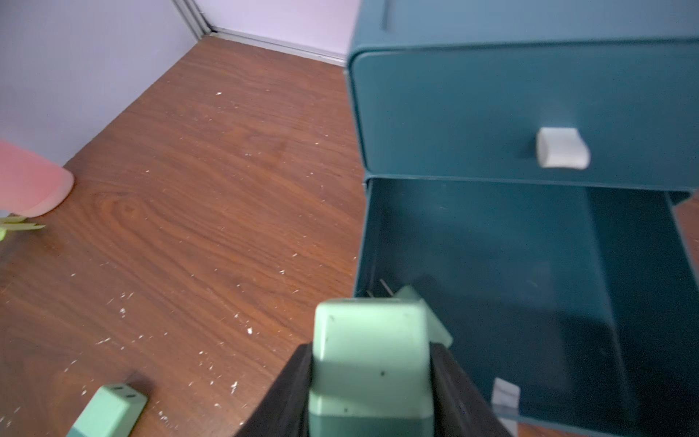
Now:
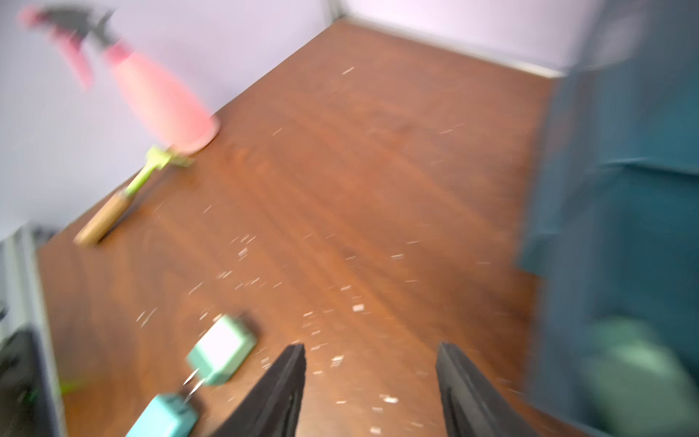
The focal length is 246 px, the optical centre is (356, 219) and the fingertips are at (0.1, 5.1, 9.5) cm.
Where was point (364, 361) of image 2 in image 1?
[260, 378]
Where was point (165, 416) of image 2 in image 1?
out of view
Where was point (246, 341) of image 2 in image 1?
[131, 404]
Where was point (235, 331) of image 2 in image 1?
[117, 398]
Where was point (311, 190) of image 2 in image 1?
[193, 226]
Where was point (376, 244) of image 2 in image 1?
[262, 264]
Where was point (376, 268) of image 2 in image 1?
[264, 288]
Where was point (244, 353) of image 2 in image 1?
[135, 414]
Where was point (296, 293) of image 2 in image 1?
[186, 335]
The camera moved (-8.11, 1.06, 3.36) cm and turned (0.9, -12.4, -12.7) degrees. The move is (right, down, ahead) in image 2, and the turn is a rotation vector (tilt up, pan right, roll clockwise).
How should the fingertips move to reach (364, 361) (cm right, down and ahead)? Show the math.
Match in image 1: (260, 378)
Lens distortion: small
Without the rotation = (260, 378) rotated by (-0.9, 12.4, 12.7) degrees = (286, 354)
Parallax in x = 286 − 364 = -78 px
Pixels from centre = 286 − 356 = -70 px
Depth = (focal length × move right − pixels from centre × move ahead) ÷ parallax = (246 × (-8.11) − (-70) × 3.36) ÷ (-78) = (-1995.06 − (-235.2)) ÷ (-78) = -1759.86 ÷ (-78) = 22.6 cm
Right of the camera ≈ 0.7 cm
Down from the camera ≈ 12.2 cm
From the fingertips = (right, down, depth) − fingertips = (0.7, 12.2, 22.6) − (0.1, 5.1, 9.5) = (0.6, 7.1, 13.1) cm
Between the fingers? no
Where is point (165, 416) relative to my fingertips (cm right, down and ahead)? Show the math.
Match in image 1: out of view, so can't triangulate
Depth by eye ≈ 21.4 cm
Right of the camera ≈ -16.8 cm
Down from the camera ≈ 16.1 cm
From the fingertips = (right, down, depth) − fingertips = (-16.8, 16.1, 21.4) − (0.1, 5.1, 9.5) = (-16.9, 11.0, 11.9) cm
Between the fingers? no
